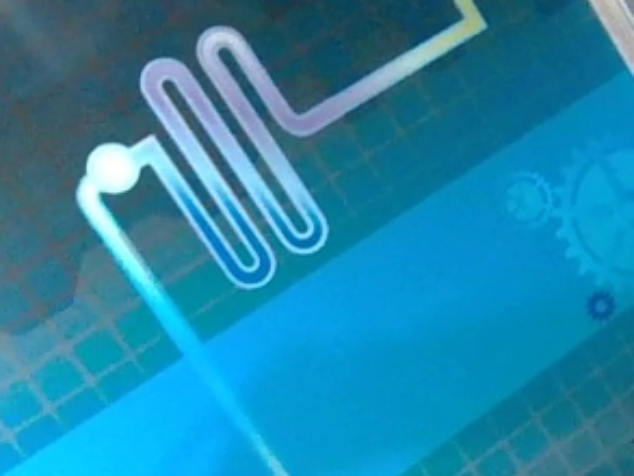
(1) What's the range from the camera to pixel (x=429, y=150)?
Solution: 76.3cm from the camera.
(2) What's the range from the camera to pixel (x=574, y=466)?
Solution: It's about 74.1cm away.
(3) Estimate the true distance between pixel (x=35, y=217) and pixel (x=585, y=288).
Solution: roughly 47.1cm
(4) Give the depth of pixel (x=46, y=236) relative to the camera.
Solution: That's 72.3cm.
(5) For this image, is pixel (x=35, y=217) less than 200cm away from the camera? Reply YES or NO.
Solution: YES
